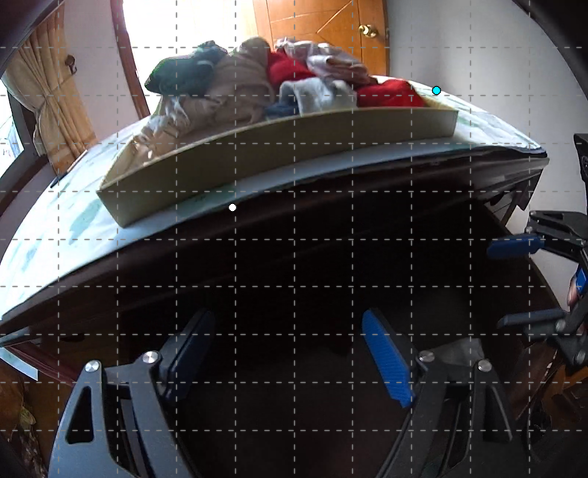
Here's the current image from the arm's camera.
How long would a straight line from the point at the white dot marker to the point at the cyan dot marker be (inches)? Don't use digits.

Twenty-six inches.

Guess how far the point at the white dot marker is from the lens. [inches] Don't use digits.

Four inches.

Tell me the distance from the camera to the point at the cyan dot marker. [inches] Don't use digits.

Fifteen inches.

